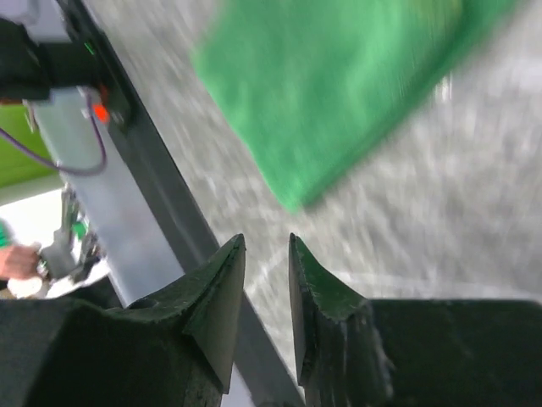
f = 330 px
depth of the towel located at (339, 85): 7.9 inches
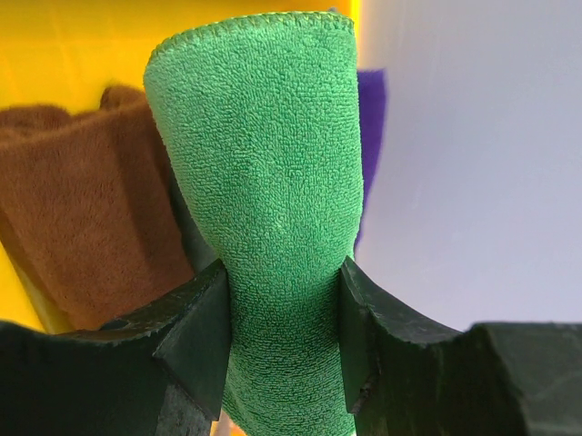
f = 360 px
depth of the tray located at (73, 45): 6.6 inches
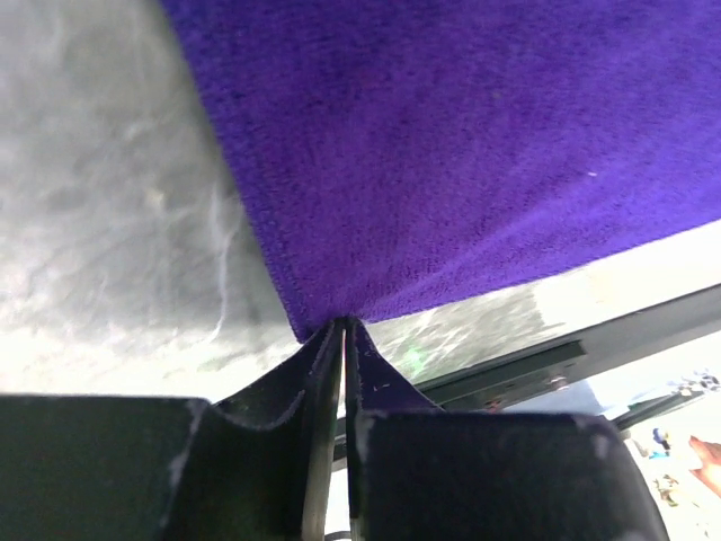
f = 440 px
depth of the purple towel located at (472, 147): 3.8 inches
